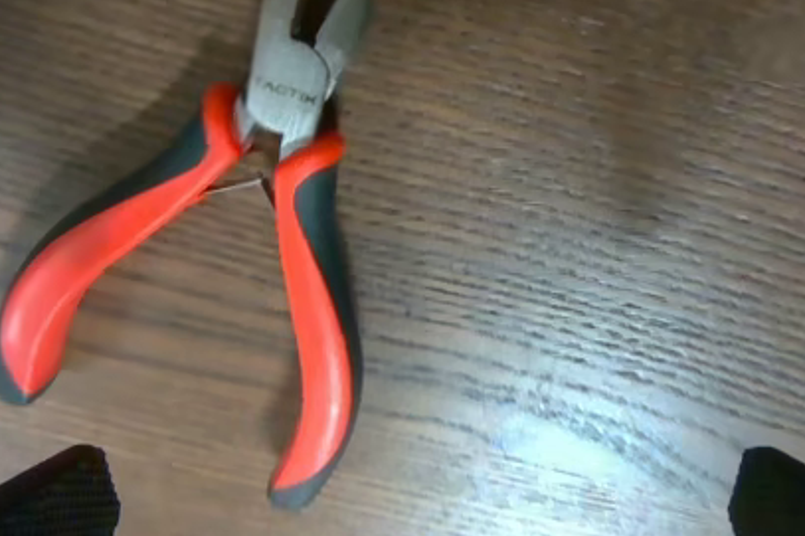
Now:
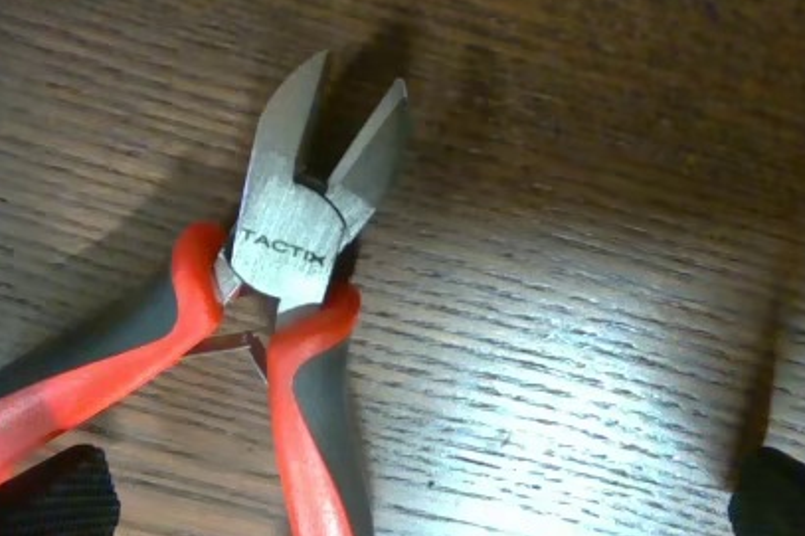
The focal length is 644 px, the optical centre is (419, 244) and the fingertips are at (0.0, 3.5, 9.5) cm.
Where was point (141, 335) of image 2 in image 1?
[175, 170]
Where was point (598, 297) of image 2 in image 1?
[527, 139]
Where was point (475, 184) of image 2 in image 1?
[427, 48]
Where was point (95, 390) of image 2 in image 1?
[142, 220]
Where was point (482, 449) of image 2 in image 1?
[448, 279]
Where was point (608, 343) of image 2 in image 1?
[539, 179]
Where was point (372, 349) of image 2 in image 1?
[356, 191]
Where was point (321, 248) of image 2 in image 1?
[312, 90]
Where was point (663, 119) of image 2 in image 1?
out of view
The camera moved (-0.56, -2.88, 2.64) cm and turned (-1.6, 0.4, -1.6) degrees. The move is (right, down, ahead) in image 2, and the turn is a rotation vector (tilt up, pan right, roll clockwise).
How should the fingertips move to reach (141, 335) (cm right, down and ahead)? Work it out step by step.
In image 1: (175, 170)
Lens distortion: small
With the camera's turn undone = (175, 170) rotated by (1.6, -0.4, 1.6) degrees = (171, 145)
Shift in y = 145 - 335 = -190 px
Pixels from centre = 145 - 244 = -99 px
Depth = (focal length * move down - pixels from centre * move ahead) / shift = (644 * (-2.88) - (-99) * 2.64) / (-190) = (-1854.72 - (-261.36)) / (-190) = -1593.36 / (-190) = 8.4 cm
Right of the camera = (x - centre x) * depth / focal length = (141 - 419) * 8.4 / 644 = -3.6 cm
Down from the camera = (y - centre y) * depth / focal length = (335 - 244) * 8.4 / 644 = 1.2 cm
Offset = (right, down, depth) - fingertips = (-3.6, 1.2, 8.4) - (0.0, 3.5, 9.5) = (-3.6, -2.3, -1.1) cm
Between the fingers? no
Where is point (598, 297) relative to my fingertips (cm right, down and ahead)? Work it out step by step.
In image 1: (527, 139)
Lens distortion: small
With the camera's turn undone = (527, 139) rotated by (1.6, -0.4, 1.6) degrees = (526, 124)
Shift in y = 124 - 297 = -173 px
Pixels from centre = 124 - 244 = -120 px
Depth = (focal length * move down - pixels from centre * move ahead) / shift = (644 * (-2.88) - (-120) * 2.64) / (-173) = (-1854.72 - (-316.8)) / (-173) = -1537.92 / (-173) = 8.9 cm
Right of the camera = (x - centre x) * depth / focal length = (598 - 419) * 8.9 / 644 = 2.5 cm
Down from the camera = (y - centre y) * depth / focal length = (297 - 244) * 8.9 / 644 = 0.7 cm
Offset = (right, down, depth) - fingertips = (2.5, 0.7, 8.9) - (0.0, 3.5, 9.5) = (2.5, -2.8, -0.6) cm
Between the fingers? no
